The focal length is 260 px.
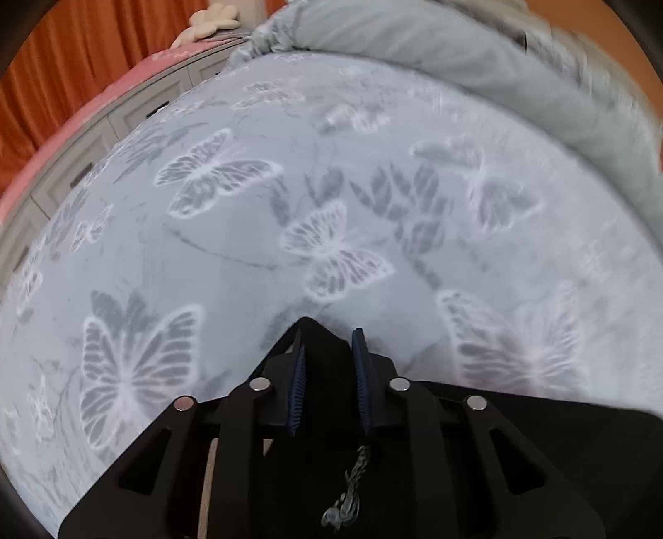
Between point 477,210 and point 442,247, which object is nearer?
point 442,247

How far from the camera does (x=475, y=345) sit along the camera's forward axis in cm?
13.2

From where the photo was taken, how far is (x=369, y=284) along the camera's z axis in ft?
0.499

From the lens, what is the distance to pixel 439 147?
229mm

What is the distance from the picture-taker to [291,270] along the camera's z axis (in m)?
0.156

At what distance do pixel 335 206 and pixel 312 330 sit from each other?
0.321 feet

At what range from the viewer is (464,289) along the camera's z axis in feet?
0.494

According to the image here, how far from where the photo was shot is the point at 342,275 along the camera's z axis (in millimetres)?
155

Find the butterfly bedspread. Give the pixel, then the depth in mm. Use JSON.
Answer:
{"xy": [373, 186], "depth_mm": 193}

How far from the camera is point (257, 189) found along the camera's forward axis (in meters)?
0.191

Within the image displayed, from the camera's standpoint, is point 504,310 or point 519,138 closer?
point 504,310

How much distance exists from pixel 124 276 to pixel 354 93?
1.146ft

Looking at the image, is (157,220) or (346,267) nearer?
(346,267)

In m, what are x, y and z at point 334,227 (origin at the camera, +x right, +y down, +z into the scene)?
(0.003, -0.029, 0.173)

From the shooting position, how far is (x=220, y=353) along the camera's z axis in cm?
12.9

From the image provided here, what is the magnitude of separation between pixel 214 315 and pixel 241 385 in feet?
0.248

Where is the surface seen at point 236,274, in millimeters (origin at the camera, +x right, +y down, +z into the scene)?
(-59, 3, 154)

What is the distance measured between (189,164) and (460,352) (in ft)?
0.917
